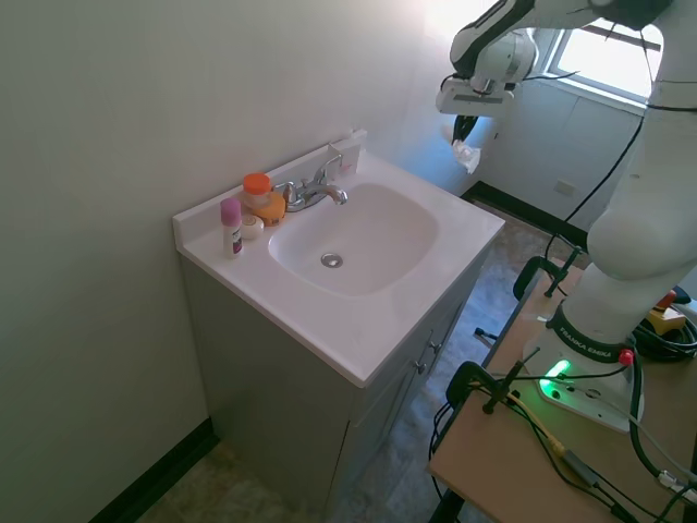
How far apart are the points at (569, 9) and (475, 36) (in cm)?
18.9
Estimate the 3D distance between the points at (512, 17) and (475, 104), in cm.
32.9
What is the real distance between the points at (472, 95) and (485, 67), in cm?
16.9
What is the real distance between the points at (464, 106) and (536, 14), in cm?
35.1
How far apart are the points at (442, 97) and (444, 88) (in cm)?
2.0
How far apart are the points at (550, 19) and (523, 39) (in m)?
0.171
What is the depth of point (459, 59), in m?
0.880
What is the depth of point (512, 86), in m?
1.036
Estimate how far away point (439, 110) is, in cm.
105.8
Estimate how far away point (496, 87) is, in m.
1.020
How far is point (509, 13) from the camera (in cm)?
74.4
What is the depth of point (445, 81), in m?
1.018
